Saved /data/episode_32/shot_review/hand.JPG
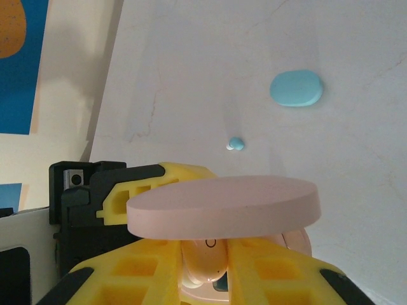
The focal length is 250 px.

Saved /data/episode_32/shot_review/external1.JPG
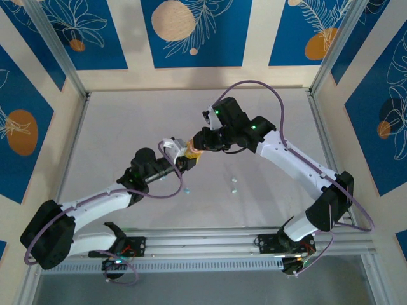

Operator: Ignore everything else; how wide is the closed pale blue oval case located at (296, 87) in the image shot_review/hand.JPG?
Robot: approx. 42 millimeters
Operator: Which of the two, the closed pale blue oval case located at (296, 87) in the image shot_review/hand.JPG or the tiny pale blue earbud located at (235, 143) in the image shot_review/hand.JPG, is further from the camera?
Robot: the tiny pale blue earbud
